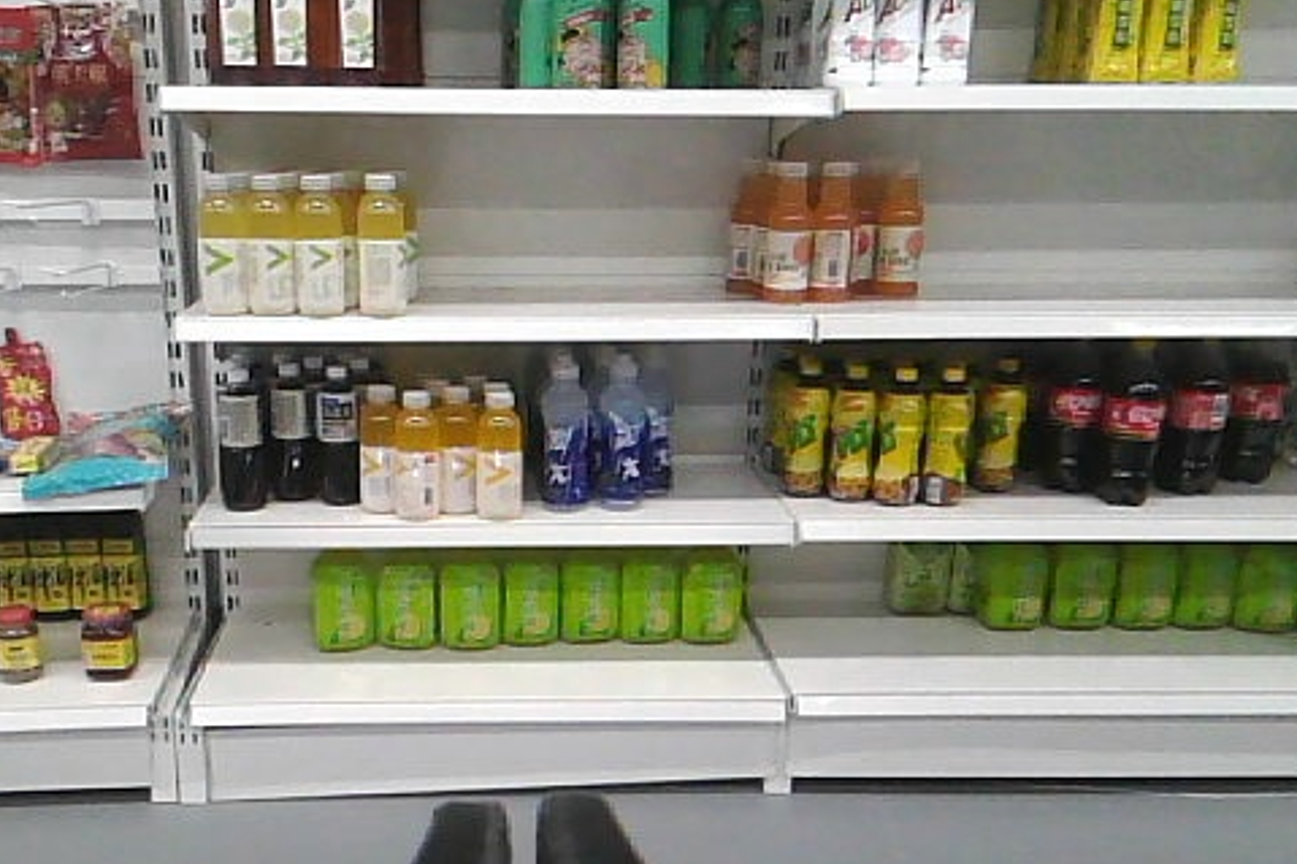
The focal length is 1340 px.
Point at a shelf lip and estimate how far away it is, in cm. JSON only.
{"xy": [464, 104], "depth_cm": 172.4}
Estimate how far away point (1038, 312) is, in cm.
186.7
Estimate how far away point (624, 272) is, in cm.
213.1
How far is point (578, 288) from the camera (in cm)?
212.2
